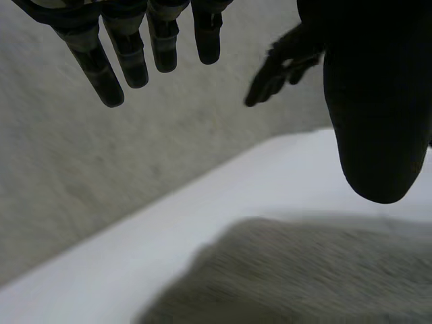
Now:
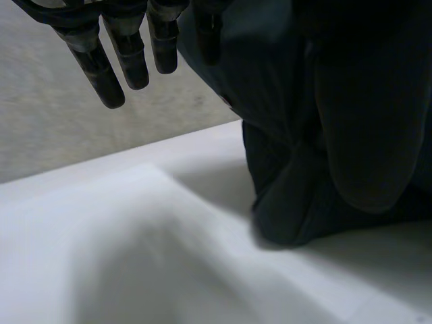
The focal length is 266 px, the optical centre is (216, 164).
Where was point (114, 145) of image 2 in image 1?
[78, 236]
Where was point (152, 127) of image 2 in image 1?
[114, 207]
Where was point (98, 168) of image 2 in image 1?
[63, 269]
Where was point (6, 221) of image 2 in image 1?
out of view
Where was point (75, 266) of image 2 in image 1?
out of view
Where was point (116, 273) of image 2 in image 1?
out of view
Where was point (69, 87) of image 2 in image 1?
[20, 192]
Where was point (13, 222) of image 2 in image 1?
out of view
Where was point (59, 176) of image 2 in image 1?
[21, 289]
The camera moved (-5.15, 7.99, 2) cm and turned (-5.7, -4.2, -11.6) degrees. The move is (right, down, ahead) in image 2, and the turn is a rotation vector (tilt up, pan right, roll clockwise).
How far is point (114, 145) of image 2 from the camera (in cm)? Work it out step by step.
In image 1: (78, 236)
Lens distortion: small
Without the rotation = (78, 236) rotated by (5.7, 4.2, 11.6) degrees = (95, 181)
Parallax in y = 181 - 145 = 36 px
Pixels from centre = 181 - 164 = 17 px
Depth = (focal length × move down - pixels from centre × move ahead) / parallax = (266 × 7.99 - 17 × 2) / 36 = (2125.34 - 34) / 36 = 2091.34 / 36 = 58.1 cm
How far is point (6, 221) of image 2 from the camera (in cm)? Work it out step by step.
In image 1: out of view, so can't triangulate
Depth by eye ≈ 36.0 cm
